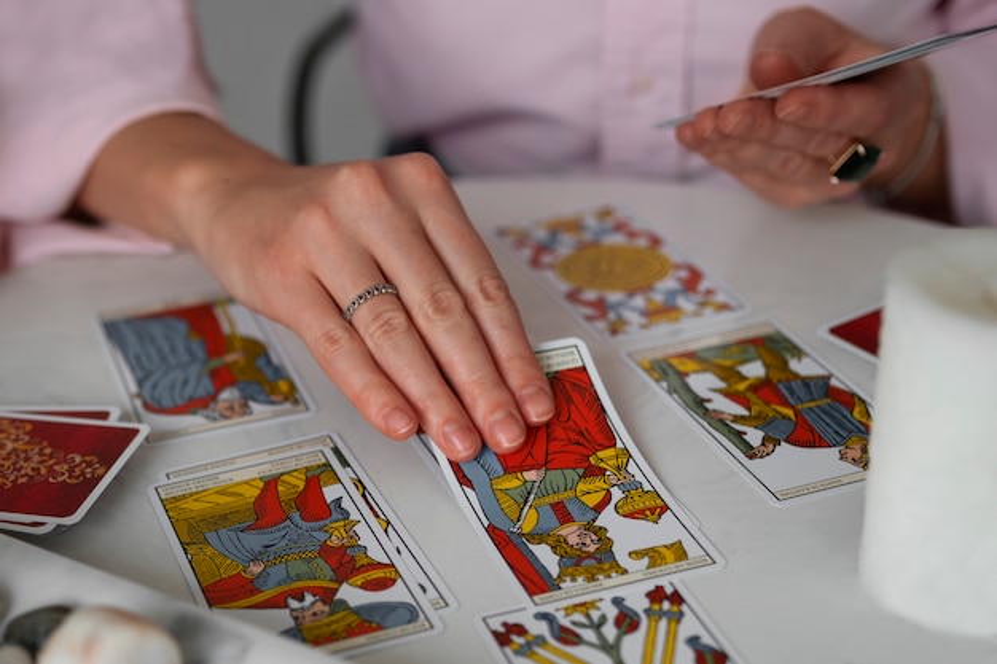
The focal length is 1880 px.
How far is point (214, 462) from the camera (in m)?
0.641
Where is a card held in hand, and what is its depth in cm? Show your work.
Pixel: (577, 496)
Endpoints: (539, 349), (637, 581)
Apparent size = sqrt((637 - 539)**2 + (581 - 349)**2) = 252 px
Physical size ~ 8.2 cm
Depth = focal length * physical size / apparent size = 1880 * 8.2 / 252 = 61.2 cm
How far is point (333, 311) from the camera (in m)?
0.658
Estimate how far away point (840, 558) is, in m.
0.590
